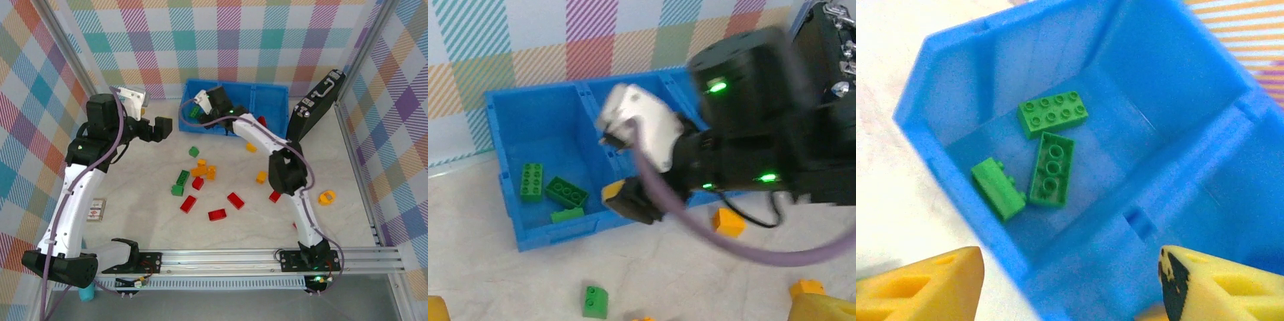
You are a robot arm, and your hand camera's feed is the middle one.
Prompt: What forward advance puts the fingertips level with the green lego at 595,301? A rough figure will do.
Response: The forward distance from the fingertips along the gripper's pointing direction to the green lego at 595,301 is 10 in.

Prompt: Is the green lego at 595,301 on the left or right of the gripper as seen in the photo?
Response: Horizontally, the green lego at 595,301 is offset from the gripper to the left.

